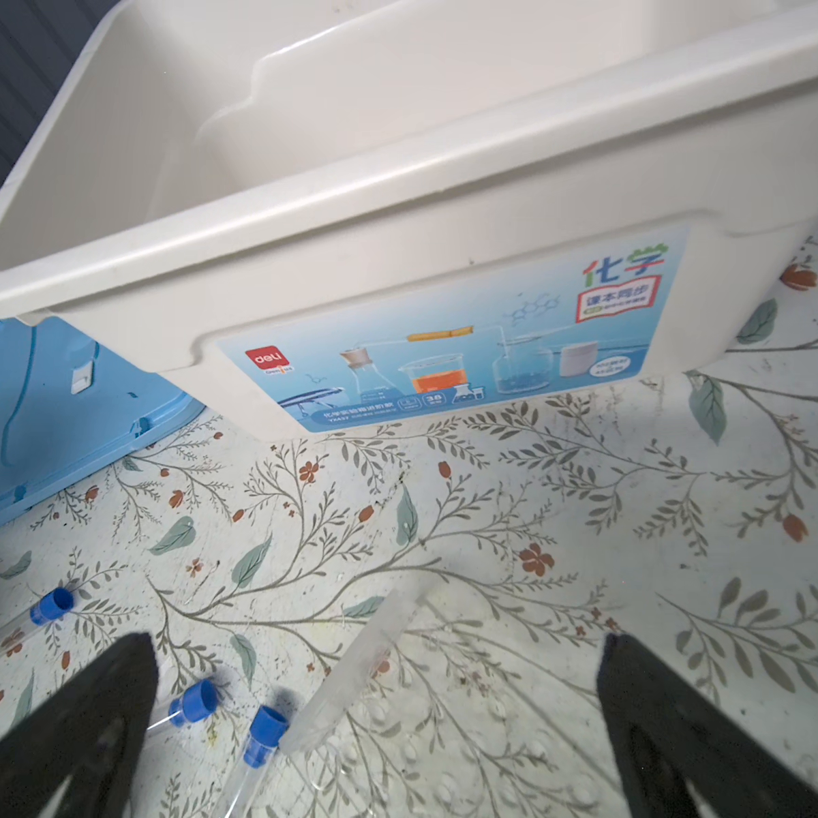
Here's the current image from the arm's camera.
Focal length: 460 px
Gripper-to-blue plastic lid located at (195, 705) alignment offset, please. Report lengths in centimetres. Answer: 8.9 centimetres left, 14.2 centimetres down
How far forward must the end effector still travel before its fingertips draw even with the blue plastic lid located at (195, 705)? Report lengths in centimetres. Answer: 7.8 centimetres
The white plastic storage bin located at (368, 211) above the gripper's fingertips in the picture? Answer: yes
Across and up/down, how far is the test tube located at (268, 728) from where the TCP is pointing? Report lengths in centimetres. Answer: 4.9 centimetres left, 13.7 centimetres down
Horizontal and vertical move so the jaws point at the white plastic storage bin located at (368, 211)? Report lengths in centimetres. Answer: 0.1 centimetres left, 7.4 centimetres up
